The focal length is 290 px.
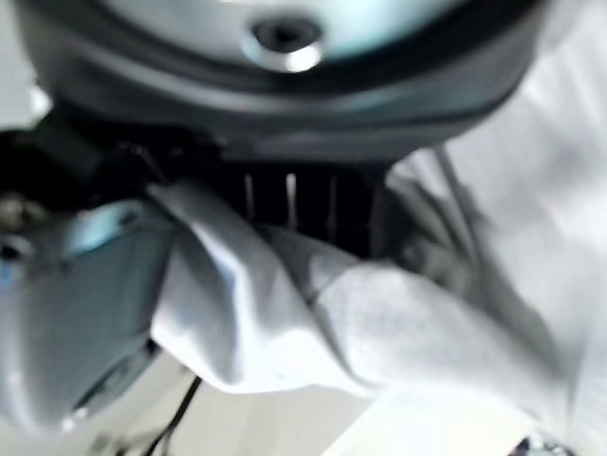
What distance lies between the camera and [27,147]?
47mm

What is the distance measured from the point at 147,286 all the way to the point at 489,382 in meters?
0.083

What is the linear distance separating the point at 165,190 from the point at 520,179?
3.51 inches

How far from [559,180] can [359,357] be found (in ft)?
0.218

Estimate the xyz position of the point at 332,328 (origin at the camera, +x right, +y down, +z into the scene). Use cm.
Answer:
(0.8, 2.4, 7.5)

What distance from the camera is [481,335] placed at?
0.071m

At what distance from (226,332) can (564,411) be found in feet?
0.286

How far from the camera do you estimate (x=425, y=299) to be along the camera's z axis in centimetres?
7.3

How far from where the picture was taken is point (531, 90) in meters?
0.071

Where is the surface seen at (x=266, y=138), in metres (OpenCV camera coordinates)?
(-0.008, -0.023, 0.066)

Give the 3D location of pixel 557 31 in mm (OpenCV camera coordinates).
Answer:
(57, -46, 63)

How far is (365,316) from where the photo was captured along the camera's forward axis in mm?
74

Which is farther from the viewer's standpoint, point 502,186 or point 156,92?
point 502,186

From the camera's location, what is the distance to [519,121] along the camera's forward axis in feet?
0.242

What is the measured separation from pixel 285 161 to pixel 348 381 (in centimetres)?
5.9

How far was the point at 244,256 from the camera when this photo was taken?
0.071m

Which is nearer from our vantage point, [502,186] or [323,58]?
[323,58]

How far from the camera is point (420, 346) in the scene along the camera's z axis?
71 mm

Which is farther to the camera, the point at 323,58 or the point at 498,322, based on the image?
the point at 498,322

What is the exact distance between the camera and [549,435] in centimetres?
7.3

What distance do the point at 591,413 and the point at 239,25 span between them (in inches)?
4.60
